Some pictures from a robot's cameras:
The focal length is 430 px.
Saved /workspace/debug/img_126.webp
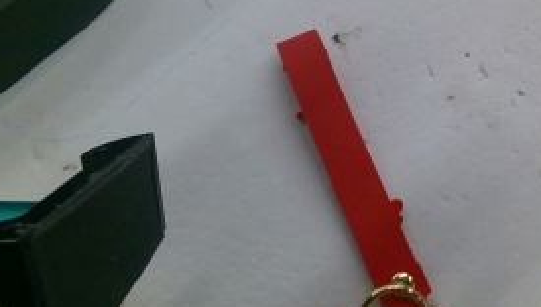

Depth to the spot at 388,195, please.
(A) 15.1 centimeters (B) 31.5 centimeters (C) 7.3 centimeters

A

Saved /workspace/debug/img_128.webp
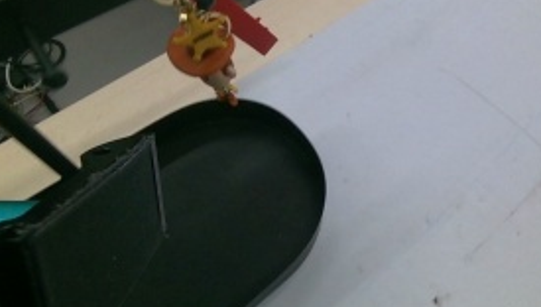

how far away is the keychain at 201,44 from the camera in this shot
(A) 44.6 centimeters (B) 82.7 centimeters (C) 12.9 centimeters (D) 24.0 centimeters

D

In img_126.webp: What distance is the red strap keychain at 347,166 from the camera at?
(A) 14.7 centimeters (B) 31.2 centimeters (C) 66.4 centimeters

A

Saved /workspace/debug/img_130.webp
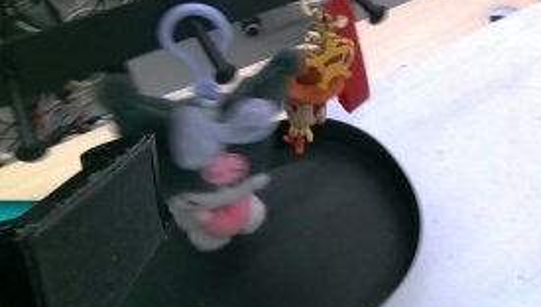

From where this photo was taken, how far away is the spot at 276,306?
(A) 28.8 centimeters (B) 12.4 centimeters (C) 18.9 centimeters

A

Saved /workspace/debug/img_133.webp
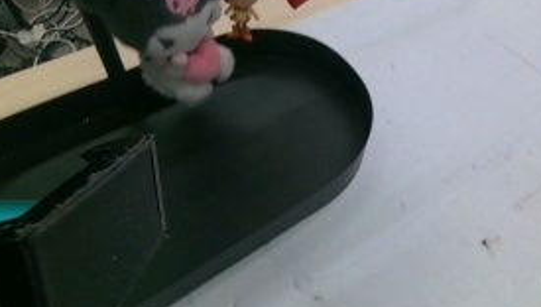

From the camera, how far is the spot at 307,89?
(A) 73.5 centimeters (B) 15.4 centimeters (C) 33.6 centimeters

C

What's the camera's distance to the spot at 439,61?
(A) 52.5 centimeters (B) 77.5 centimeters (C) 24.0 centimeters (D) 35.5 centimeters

D

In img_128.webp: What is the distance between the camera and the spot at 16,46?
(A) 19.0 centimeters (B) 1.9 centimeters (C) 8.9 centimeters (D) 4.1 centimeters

A

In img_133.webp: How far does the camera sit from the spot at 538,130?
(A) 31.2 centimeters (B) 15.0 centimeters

A

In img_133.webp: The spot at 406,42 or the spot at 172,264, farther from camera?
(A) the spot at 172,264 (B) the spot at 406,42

B

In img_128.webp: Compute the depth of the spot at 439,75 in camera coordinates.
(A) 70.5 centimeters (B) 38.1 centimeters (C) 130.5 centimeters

B

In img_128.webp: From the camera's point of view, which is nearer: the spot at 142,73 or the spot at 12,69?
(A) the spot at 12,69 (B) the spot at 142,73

B

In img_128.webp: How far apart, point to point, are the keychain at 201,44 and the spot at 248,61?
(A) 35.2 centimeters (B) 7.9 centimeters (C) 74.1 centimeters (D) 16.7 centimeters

D

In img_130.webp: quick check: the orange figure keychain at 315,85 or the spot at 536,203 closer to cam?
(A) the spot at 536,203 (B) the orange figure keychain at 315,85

B

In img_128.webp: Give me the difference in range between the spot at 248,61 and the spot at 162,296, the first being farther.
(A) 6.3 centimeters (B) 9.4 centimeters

B

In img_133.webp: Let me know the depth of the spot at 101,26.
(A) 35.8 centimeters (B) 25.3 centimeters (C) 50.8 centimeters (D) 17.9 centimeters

B

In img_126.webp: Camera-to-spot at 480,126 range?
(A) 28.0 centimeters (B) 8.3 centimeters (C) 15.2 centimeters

C

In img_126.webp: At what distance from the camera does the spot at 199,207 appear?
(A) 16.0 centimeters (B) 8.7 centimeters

A

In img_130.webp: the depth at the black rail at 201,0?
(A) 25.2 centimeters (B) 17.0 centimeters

B

